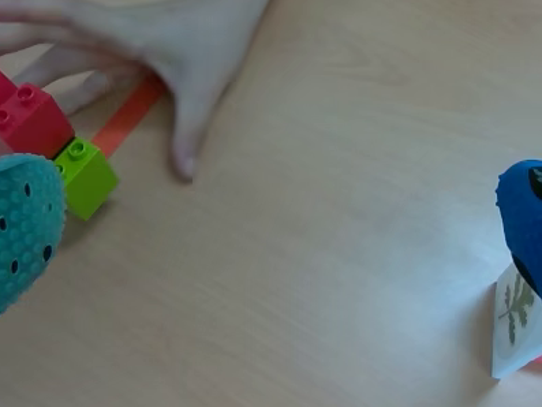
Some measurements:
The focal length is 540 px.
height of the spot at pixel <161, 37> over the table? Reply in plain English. The spot at pixel <161, 37> is 2.4 in above the table.
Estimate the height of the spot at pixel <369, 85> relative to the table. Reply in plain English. Relative to the table, the height of the spot at pixel <369, 85> is 0.0 in.
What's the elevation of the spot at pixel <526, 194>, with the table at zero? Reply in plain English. Measured up from the table, the spot at pixel <526, 194> is at 8.7 in.
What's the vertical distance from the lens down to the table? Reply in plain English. The camera is 12.3 in above the table.
